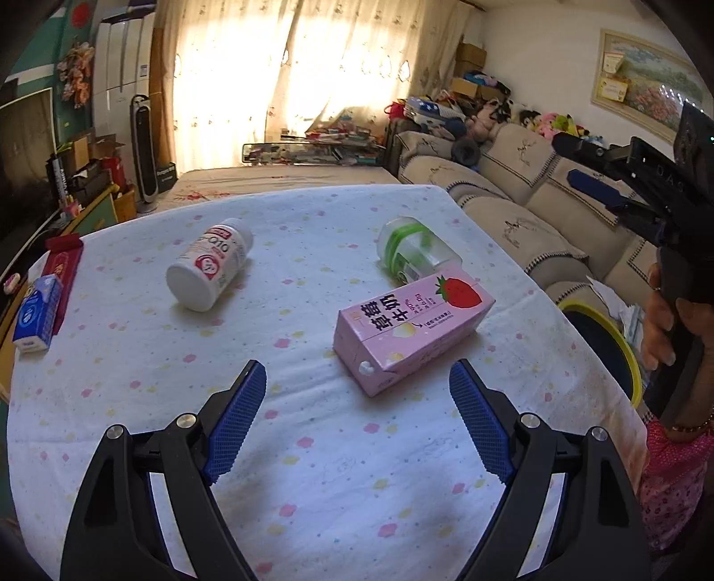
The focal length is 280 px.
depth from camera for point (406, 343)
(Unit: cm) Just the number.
16.3
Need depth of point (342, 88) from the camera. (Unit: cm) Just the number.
208.9
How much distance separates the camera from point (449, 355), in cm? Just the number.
20.7
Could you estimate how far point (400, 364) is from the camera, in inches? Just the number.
6.1
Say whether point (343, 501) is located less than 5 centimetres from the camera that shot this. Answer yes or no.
No
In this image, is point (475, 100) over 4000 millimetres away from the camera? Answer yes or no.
No
